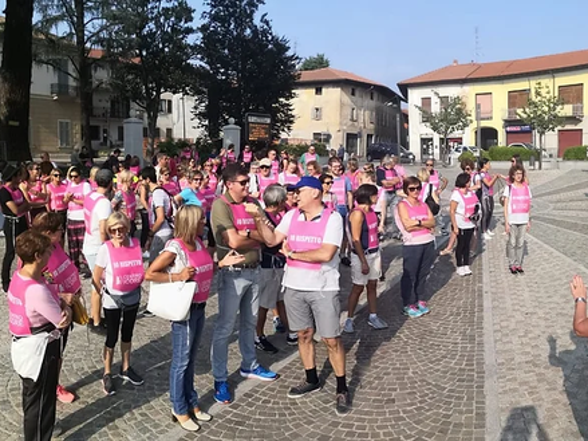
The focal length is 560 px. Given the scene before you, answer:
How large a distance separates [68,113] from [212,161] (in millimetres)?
40094

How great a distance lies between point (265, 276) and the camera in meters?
5.64

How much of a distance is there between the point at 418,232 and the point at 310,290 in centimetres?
270

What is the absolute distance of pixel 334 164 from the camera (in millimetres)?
10695

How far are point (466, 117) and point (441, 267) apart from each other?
40408 millimetres

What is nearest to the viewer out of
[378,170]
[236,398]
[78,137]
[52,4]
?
[236,398]

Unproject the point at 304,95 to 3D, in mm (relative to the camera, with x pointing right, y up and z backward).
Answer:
(1197, 13121, -59127)

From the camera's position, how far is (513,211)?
884 cm

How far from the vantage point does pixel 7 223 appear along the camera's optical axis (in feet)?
28.6

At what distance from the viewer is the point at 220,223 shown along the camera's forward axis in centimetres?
485

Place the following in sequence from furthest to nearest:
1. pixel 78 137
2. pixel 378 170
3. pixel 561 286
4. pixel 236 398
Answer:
pixel 78 137 → pixel 378 170 → pixel 561 286 → pixel 236 398

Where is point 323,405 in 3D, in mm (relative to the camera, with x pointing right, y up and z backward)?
(254, -1566, -4737)

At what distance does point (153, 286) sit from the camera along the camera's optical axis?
4273 millimetres

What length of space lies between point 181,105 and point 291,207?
60188 mm

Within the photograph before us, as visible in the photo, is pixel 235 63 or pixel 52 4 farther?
pixel 235 63

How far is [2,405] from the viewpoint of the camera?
16.0 feet

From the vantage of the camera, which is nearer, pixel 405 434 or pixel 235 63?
pixel 405 434

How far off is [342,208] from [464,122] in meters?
39.8

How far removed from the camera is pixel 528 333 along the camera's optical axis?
242 inches

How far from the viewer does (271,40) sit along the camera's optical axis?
116ft

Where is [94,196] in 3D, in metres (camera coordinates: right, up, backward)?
(-2.38, 0.29, -7.01)

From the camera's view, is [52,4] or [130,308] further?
[52,4]

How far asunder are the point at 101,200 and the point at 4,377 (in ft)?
7.27
